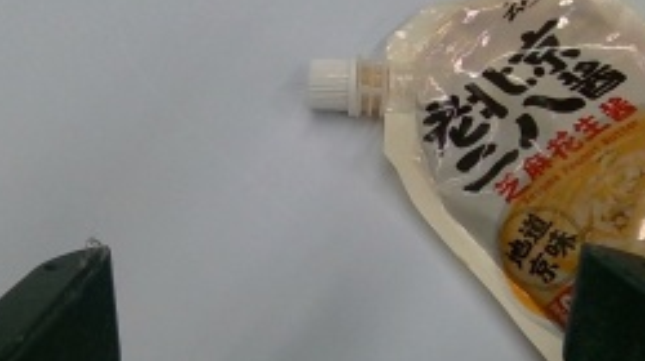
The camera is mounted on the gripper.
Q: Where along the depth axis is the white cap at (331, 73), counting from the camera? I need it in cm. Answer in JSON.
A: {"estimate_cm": 19.1}
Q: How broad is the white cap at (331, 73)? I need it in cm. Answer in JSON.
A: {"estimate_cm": 1.7}
